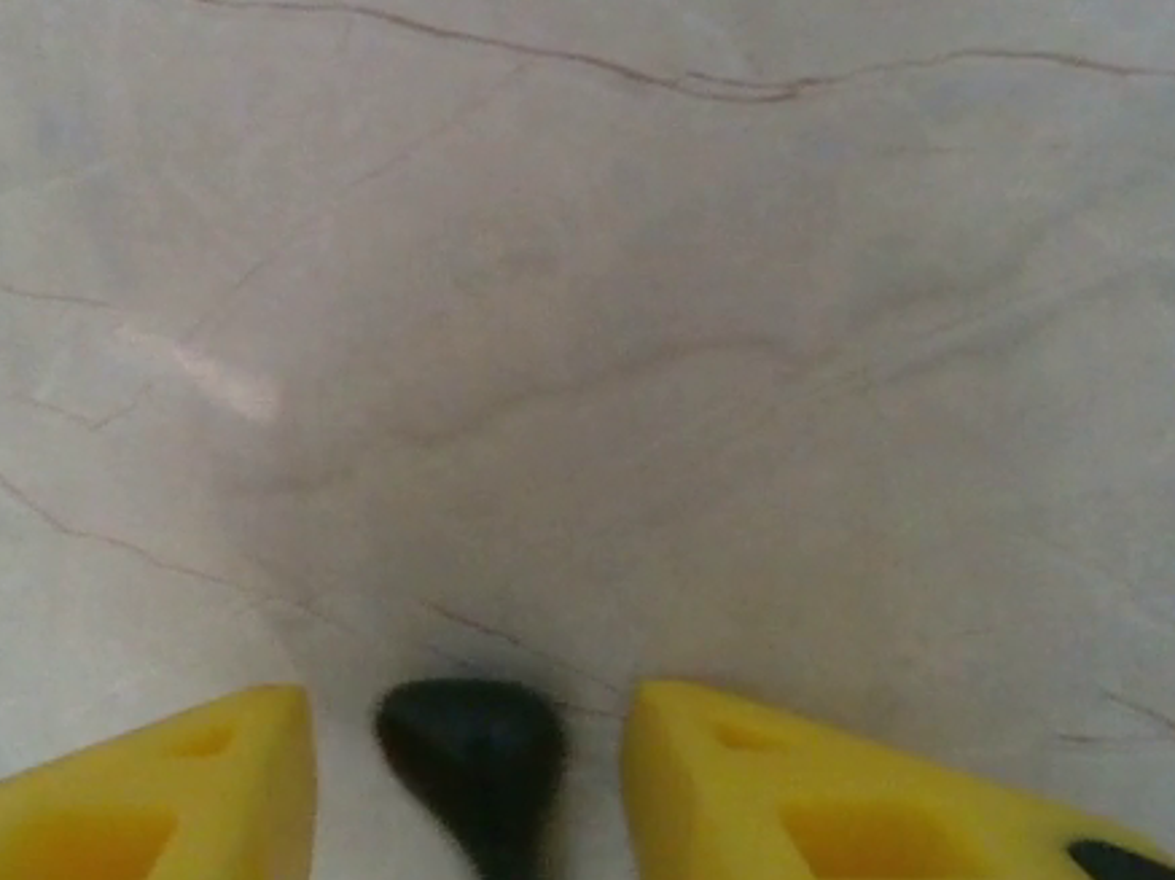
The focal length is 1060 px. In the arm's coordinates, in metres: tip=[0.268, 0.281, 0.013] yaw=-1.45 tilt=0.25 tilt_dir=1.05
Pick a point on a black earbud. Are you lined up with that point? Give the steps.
Black earbud: pixel (479, 768)
Where the gripper would land: (472, 738)
Gap right in the image: about 0.001 m
Gap up in the image: about -0.001 m
Image right, in the arm's axes = (cos(yaw), sin(yaw)) = (cos(-1.45), sin(-1.45)) = (0.121, -0.993)
Image up, in the arm's axes = (-sin(yaw), cos(yaw)) = (0.993, 0.121)
Move = gap right * image right + gap up * image up = 0.001 * (0.121, -0.993) + (-0.001) * (0.993, 0.121) = (-0.001, -0.001) m
New position = tip + move = (0.268, 0.281) + (-0.001, -0.001) = (0.267, 0.280) m
Distance to move = sqrt((-0.001)^2 + (-0.001)^2) = 0.001 m
Lined up (within 0.02 m)? 0.001 < 0.02, so yes
